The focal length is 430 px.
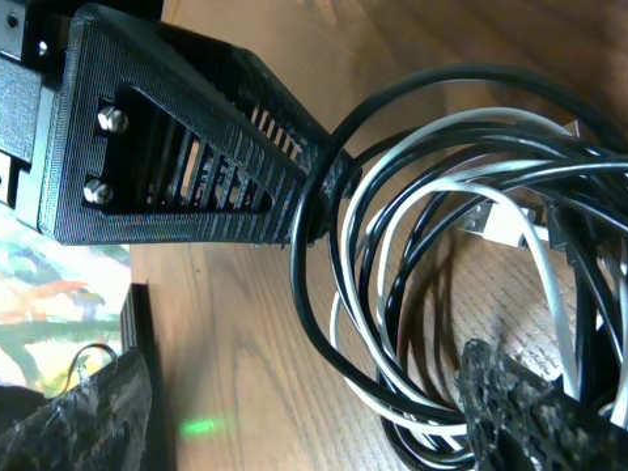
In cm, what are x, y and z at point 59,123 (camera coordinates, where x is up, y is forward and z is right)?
(2.9, 10.7, -6.6)

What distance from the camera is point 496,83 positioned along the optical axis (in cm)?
16.7

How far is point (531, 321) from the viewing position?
0.142m

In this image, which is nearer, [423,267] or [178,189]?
[178,189]

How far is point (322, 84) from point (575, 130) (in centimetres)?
16.9

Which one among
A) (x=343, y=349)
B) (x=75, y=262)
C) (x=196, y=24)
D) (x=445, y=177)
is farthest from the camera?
(x=75, y=262)

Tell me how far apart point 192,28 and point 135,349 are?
0.430 metres

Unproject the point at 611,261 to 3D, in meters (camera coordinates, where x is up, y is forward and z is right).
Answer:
(-0.007, 0.115, 0.079)

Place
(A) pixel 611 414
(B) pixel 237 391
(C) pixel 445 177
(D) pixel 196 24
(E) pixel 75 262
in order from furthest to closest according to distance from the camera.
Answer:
(E) pixel 75 262 → (D) pixel 196 24 → (B) pixel 237 391 → (C) pixel 445 177 → (A) pixel 611 414

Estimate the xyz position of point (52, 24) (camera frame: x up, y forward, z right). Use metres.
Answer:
(0.058, 0.111, -0.071)

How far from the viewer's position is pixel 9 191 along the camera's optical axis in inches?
4.66

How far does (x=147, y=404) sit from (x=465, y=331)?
0.117 m

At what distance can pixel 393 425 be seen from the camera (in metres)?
0.170

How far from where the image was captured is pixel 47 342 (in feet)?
3.390

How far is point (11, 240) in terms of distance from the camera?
0.830 meters

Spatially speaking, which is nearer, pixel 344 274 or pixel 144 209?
pixel 144 209

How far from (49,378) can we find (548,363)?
4.232ft

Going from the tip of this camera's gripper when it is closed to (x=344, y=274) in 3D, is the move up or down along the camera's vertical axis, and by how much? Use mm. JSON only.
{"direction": "up", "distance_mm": 20}

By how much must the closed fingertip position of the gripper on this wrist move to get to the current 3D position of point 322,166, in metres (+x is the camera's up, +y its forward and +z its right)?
(0.054, 0.028, 0.007)

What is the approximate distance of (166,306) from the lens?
0.468 metres

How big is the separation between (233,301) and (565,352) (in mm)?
251

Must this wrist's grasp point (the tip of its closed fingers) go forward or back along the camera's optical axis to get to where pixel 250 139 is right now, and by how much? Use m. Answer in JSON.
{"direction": "forward", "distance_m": 0.019}

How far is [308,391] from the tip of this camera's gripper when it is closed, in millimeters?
148

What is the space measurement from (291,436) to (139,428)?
0.173 metres

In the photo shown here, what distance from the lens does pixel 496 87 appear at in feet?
0.549

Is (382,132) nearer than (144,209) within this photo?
No

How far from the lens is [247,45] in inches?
15.37
